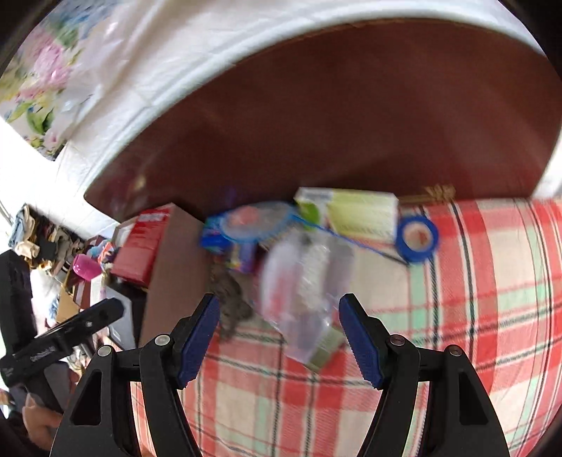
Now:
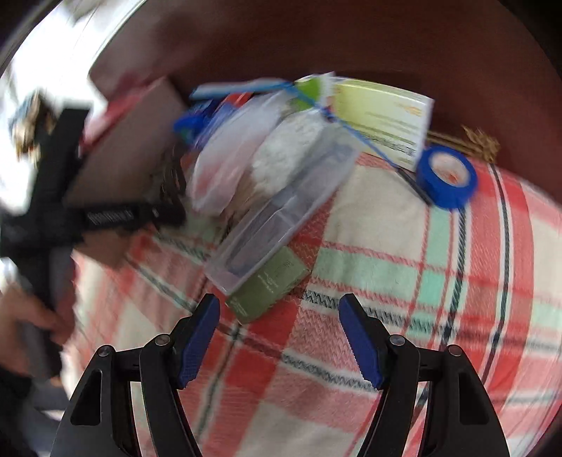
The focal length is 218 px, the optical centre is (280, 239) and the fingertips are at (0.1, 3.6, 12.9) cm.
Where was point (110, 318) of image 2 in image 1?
[207, 400]
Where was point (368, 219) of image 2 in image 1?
[372, 292]
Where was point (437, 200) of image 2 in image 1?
[413, 259]
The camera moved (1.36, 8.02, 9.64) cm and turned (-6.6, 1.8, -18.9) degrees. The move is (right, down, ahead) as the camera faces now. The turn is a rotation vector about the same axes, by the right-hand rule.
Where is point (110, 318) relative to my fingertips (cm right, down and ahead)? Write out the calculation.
Match in image 1: (207, 400)
Lens distortion: too large to triangulate
Depth ≈ 20.9 cm
Right of the camera ≈ -22.4 cm
Down from the camera ≈ 10.4 cm
Offset = (right, down, depth) − fingertips = (-22.4, 10.4, 20.9) − (0.1, 3.6, 12.9) = (-22.5, 6.8, 8.0) cm
If I closed now, would that point be between the fingertips? no
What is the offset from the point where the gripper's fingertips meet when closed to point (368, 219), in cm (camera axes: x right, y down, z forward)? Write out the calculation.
Match in image 1: (372, 292)
Lens distortion: too large to triangulate
Depth ≈ 15.8 cm
Right of the camera ≈ 6.8 cm
Down from the camera ≈ -1.6 cm
Offset = (right, down, depth) − fingertips = (6.8, -1.6, 15.8) − (0.1, 3.6, 12.9) = (6.7, -5.2, 2.9) cm
If I closed now, would that point be between the fingertips? no
